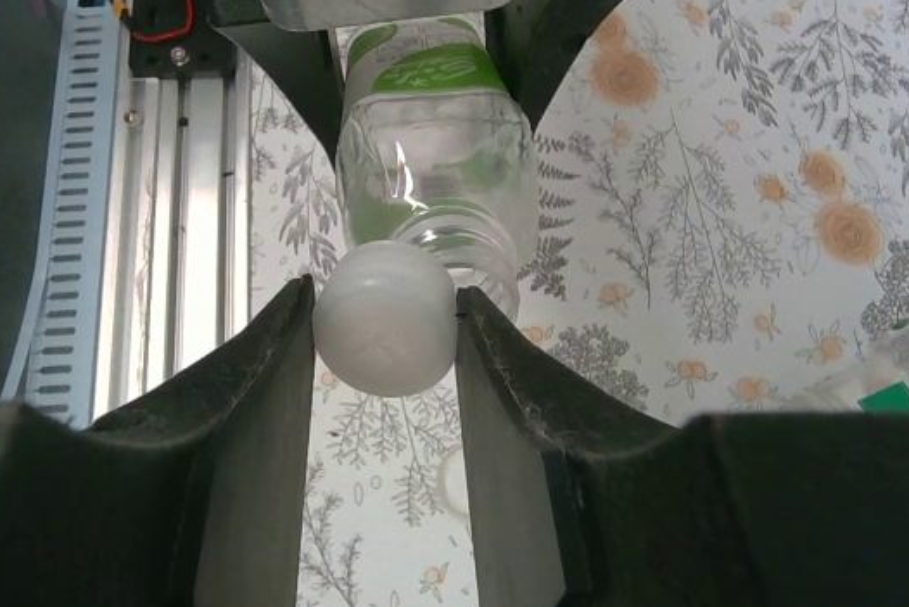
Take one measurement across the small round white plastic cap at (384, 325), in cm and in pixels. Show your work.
Physical span: about 3.3 cm
Edges: (384, 241), (384, 396)
Span in pixels = 396 - 241 = 155 px
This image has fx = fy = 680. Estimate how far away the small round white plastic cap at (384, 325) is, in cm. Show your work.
Distance from the camera = focal length * physical span / span in pixels = 680 * 3.3 / 155 = 14.5 cm
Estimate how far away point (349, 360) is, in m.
0.140
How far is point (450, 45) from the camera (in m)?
0.218
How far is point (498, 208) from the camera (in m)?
0.180
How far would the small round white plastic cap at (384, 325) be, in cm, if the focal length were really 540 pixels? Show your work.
Distance from the camera = focal length * physical span / span in pixels = 540 * 3.3 / 155 = 11.5 cm
